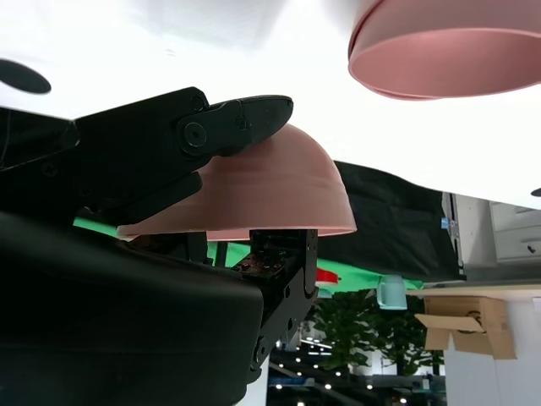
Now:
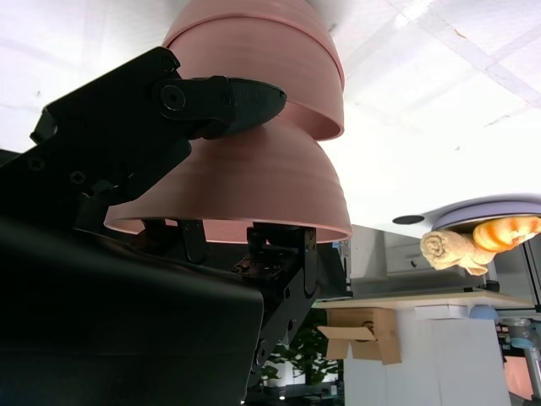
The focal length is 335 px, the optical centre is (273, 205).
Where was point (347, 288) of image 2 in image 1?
[460, 272]
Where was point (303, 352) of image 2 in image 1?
[394, 341]
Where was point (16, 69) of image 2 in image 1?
[189, 58]
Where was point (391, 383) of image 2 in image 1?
[503, 380]
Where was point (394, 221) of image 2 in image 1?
[532, 193]
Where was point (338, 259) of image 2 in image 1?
[448, 240]
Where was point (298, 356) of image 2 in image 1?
[388, 345]
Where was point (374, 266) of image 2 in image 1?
[479, 251]
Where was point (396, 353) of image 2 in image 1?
[509, 348]
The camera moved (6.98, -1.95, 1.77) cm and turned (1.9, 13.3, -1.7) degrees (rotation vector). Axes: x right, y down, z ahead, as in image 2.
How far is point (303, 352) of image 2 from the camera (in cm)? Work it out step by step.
Same point in image 1: (394, 341)
Lens distortion: small
Corrected for the turn = (394, 341) rotated by (-1.9, -13.3, 1.7) degrees = (309, 349)
Disparity in x = 309 - 303 = 6 px, too small to triangulate
Estimated depth ≈ 345.7 cm
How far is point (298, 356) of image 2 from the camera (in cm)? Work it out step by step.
Same point in image 1: (388, 345)
Lens distortion: small
Corrected for the turn = (388, 345) rotated by (-1.9, -13.3, 1.7) degrees = (303, 353)
Disparity in x = 303 - 298 = 5 px, too small to triangulate
Estimated depth ≈ 347.0 cm
